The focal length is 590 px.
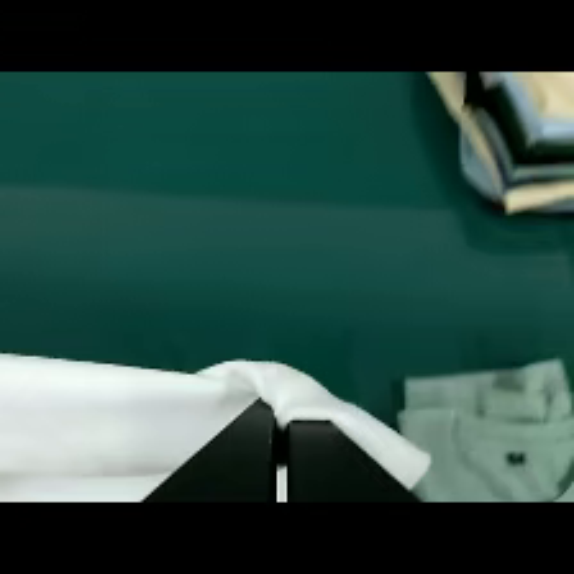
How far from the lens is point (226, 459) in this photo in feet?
0.395

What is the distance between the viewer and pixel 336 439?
5.10 inches

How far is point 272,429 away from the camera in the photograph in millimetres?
142

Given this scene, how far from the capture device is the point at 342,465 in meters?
0.116

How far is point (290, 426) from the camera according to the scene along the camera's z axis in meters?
0.140

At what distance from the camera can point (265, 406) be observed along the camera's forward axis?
0.506ft

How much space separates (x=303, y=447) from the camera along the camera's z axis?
0.417ft
